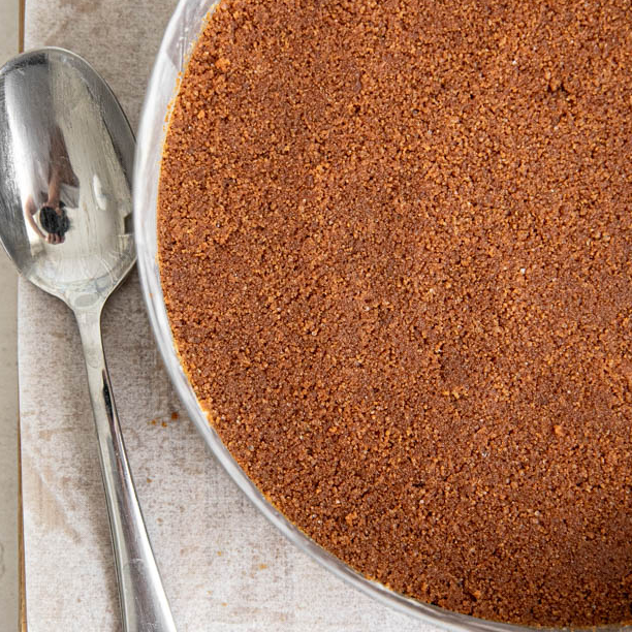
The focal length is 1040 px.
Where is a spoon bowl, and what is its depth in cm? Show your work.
Position in the image: (52, 169)
Opposite edges: (37, 51), (85, 306)
Size in pixels = sqrt((85 - 37)^2 + (306 - 51)^2) = 259 px
Physical size ≈ 6.9 cm
Distance from the camera = focal length * physical size / size in pixels = 1040 * 6.9 / 259 = 27.7 cm
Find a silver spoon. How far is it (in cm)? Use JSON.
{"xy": [80, 266], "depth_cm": 27.4}
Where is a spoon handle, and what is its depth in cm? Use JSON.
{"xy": [144, 612], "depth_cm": 27.2}
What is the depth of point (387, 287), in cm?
26.7
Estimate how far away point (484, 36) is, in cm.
26.8
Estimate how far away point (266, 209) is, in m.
0.27
